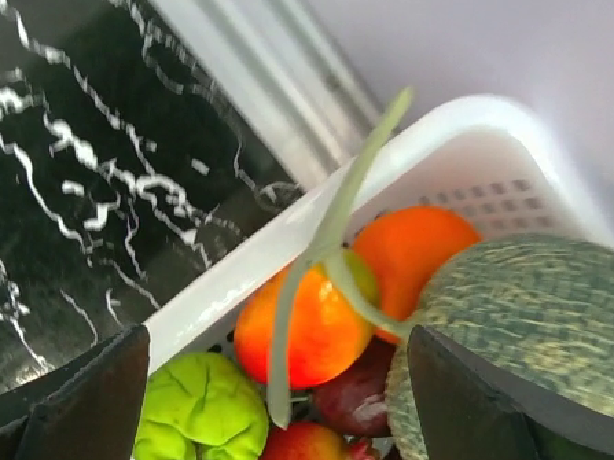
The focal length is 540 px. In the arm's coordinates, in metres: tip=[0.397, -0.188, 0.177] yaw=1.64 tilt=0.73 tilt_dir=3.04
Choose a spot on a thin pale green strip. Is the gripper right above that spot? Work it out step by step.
Thin pale green strip: at (324, 243)
Spot straight below the gripper: (255, 292)
Offset right in the image ≈ 0.026 m
Offset up in the image ≈ 0.019 m
Image right, in the arm's axes = (cos(yaw), sin(yaw)) = (cos(1.64), sin(1.64)) = (-0.069, 0.998)
Image up, in the arm's axes = (-sin(yaw), cos(yaw)) = (-0.998, -0.069)
Move = offset right × image right + offset up × image up = 0.026 × (-0.069, 0.998) + 0.019 × (-0.998, -0.069) = (-0.021, 0.025) m
New position = tip + move = (0.397, -0.188) + (-0.021, 0.025) = (0.376, -0.163) m
Distance to move = √((-0.021)² + 0.025²) = 0.033 m
Lined up (within 0.02 m)? 0.033 ≥ 0.02, so no
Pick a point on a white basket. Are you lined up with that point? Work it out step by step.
White basket: at (480, 158)
Spot straight below the gripper: (255, 292)
Offset right in the image ≈ 0.102 m
Offset up in the image ≈ 0.053 m
Image right, in the arm's axes = (cos(yaw), sin(yaw)) = (cos(1.64), sin(1.64)) = (-0.069, 0.998)
Image up, in the arm's axes = (-sin(yaw), cos(yaw)) = (-0.998, -0.069)
Move = offset right × image right + offset up × image up = 0.102 × (-0.069, 0.998) + 0.053 × (-0.998, -0.069) = (-0.060, 0.098) m
New position = tip + move = (0.397, -0.188) + (-0.060, 0.098) = (0.337, -0.090) m
Distance to move = √((-0.060)² + 0.098²) = 0.115 m
Lined up (within 0.02 m)? 0.115 ≥ 0.02, so no
